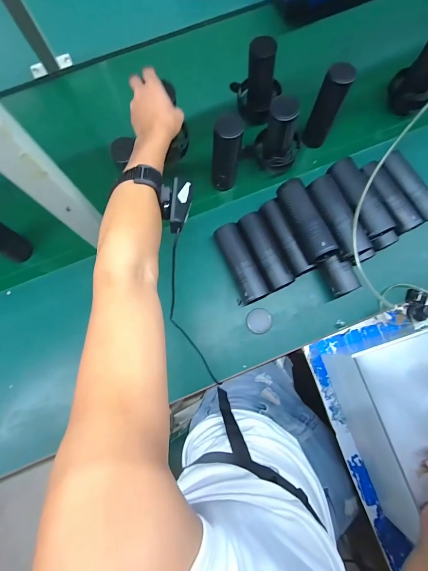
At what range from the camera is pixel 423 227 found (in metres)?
0.623

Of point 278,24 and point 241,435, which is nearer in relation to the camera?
point 241,435

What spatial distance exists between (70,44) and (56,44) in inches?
1.43

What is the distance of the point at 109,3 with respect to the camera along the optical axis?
0.808 m

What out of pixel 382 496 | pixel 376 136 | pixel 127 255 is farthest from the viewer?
pixel 376 136

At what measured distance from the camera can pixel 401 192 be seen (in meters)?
0.610

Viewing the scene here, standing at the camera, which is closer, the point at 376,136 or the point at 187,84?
the point at 376,136

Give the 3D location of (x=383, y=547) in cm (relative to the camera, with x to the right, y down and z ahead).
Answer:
(30.6, 47.2, 53.0)

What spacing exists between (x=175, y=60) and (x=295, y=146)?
1.745 feet

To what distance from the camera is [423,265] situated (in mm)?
634

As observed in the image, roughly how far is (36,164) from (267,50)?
510 millimetres

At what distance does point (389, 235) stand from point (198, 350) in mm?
447

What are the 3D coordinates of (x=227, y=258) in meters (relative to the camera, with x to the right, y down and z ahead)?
(0.027, -0.055, 0.595)

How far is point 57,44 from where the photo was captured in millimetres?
776

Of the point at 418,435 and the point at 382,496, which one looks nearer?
the point at 418,435

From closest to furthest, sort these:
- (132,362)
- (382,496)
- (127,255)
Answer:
(132,362) < (127,255) < (382,496)

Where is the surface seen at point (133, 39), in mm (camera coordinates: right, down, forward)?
(-226, -688, 822)

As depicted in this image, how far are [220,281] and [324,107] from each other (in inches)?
16.26

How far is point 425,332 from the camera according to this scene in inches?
18.00

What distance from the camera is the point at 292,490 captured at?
0.408 metres

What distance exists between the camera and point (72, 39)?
0.790 m

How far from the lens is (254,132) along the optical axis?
0.713 meters

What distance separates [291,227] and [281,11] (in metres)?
0.632
